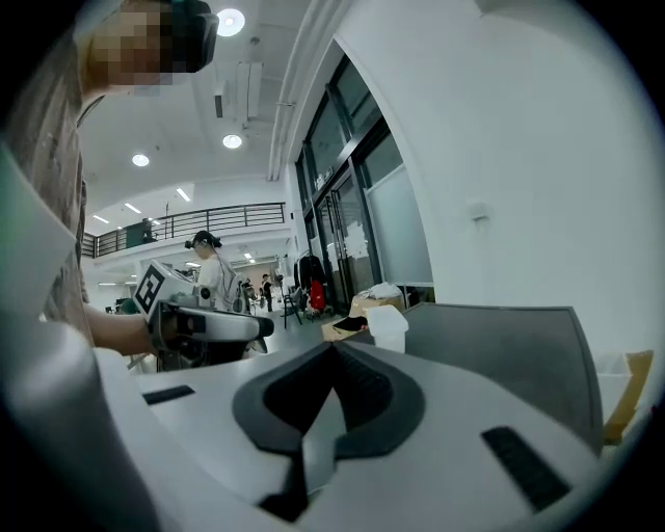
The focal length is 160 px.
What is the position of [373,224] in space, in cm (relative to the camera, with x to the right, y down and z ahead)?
(53.3, -52.0, 196.0)

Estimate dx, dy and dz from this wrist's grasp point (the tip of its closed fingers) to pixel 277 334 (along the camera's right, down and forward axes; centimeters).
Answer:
(-104.3, 128.0, 268.3)

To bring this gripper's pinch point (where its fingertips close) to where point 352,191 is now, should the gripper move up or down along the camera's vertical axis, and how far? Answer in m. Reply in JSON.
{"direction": "up", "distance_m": 1.151}

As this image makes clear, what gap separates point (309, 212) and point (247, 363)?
3.991 m

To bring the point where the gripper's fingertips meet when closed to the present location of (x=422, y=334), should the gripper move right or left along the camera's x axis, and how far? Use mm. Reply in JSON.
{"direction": "right", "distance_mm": 277}

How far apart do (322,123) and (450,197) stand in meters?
3.502

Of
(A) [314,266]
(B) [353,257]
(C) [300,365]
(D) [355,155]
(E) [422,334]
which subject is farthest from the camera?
(A) [314,266]

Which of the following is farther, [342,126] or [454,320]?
[342,126]

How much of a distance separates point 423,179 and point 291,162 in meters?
4.623

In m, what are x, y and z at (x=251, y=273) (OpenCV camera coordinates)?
(-2.698, 0.295, 4.912)

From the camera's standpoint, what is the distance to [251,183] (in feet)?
15.706

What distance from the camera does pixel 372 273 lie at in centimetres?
204.6

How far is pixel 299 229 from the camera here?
414.6 cm

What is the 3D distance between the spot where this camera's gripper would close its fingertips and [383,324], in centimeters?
26.6

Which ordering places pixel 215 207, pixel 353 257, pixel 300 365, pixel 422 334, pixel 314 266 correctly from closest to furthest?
pixel 300 365, pixel 422 334, pixel 353 257, pixel 314 266, pixel 215 207

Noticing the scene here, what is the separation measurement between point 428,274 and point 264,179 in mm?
5872

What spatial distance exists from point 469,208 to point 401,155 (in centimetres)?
65.2

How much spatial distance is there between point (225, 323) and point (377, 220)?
1.980 metres

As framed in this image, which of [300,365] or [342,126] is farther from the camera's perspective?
[342,126]

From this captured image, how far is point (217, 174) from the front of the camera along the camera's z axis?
4112mm

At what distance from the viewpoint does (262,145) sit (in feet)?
12.446

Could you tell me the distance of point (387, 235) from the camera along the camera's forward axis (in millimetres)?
1784

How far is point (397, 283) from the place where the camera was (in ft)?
5.751

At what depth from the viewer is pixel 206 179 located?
13.450 feet

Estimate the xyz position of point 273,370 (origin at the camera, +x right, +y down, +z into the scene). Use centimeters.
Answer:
(-2.7, 4.9, 6.2)

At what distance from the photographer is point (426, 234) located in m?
0.976

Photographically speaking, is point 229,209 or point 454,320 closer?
point 454,320
